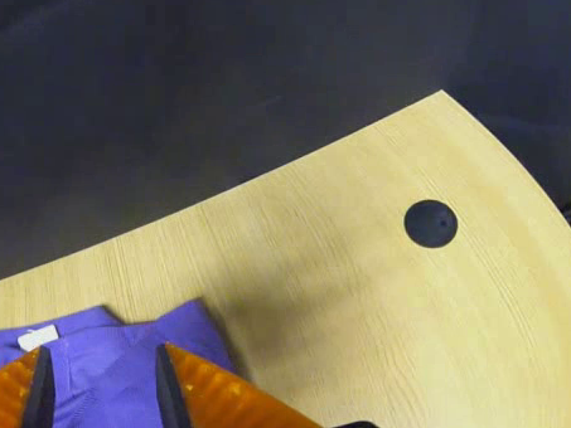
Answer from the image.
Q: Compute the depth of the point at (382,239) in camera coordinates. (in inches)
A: 15.2
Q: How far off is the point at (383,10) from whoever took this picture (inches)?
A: 10.5
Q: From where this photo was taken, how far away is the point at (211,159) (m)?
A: 0.341
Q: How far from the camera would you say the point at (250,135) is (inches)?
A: 13.1
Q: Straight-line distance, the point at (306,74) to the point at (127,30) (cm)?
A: 15.1
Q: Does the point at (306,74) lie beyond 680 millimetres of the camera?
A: No.
